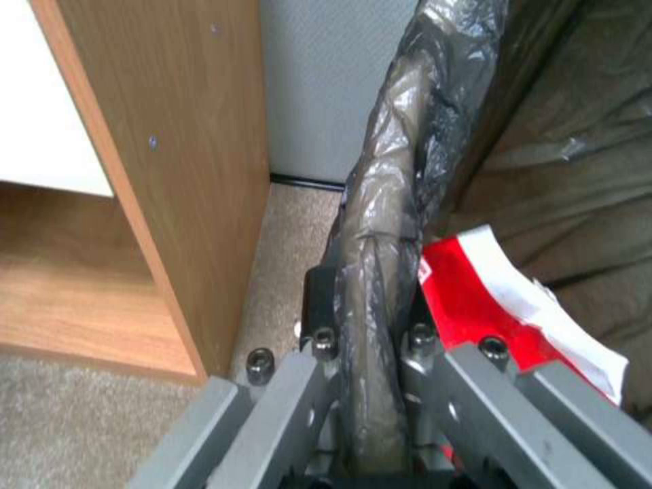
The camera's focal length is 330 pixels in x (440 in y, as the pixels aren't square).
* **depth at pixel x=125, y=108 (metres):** 0.20
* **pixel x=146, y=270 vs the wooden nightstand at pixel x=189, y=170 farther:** pixel x=146, y=270
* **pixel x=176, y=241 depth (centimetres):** 27
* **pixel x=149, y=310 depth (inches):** 16
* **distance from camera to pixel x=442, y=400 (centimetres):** 9
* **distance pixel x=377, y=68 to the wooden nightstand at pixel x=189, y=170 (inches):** 12
